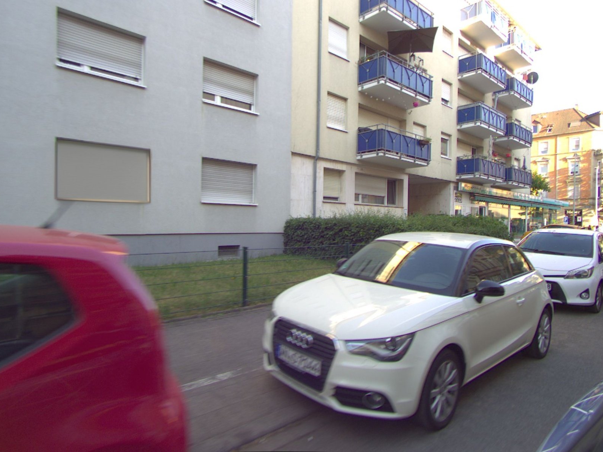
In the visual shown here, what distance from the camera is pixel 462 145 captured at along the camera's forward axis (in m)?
22.7

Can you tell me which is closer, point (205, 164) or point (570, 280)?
point (570, 280)

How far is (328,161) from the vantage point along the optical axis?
1446cm

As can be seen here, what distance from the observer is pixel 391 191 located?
18193mm

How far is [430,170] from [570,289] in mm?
13180

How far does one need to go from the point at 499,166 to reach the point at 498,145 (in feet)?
12.6

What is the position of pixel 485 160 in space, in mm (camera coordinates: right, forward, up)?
(10080, 21026, 3461)

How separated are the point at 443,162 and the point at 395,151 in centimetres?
414

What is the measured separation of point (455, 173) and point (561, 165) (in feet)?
173

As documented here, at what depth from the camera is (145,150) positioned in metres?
9.55

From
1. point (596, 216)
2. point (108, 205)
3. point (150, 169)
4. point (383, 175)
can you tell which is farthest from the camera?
point (596, 216)

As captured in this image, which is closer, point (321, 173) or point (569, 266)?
point (569, 266)

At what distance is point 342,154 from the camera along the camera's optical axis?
48.8ft

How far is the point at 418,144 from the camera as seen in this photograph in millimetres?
16346

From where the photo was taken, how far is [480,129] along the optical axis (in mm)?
22206

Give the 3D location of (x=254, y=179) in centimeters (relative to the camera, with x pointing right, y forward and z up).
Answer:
(-154, 1212, 147)

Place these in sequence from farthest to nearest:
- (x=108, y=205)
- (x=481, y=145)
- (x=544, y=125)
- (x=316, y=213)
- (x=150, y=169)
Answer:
(x=544, y=125) > (x=481, y=145) > (x=316, y=213) > (x=150, y=169) > (x=108, y=205)

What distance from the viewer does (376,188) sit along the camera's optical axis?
17131 mm

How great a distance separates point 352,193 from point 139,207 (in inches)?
345

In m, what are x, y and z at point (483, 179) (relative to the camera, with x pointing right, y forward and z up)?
(10.90, 23.00, 2.68)

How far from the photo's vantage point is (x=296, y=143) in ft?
43.3

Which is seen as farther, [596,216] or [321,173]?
[596,216]

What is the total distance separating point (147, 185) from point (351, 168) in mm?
8490
